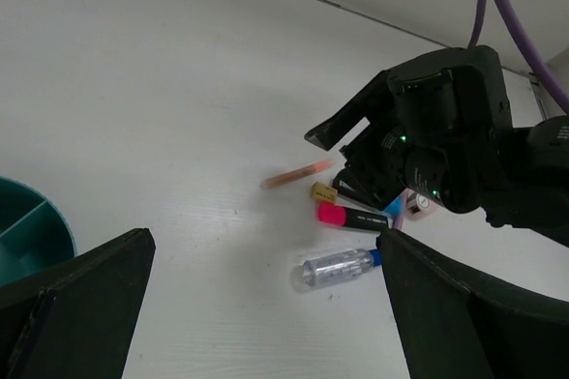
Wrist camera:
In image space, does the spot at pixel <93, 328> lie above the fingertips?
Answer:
No.
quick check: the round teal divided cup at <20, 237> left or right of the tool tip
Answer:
Left, as far as I can tell.
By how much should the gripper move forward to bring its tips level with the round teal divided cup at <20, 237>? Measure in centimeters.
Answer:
Around 8.2 cm to go.
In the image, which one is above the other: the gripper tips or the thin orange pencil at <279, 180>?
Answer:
The thin orange pencil at <279, 180> appears above the gripper tips in the image.
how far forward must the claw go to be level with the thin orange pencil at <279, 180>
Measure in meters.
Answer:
Roughly 0.241 m ahead of the tips.
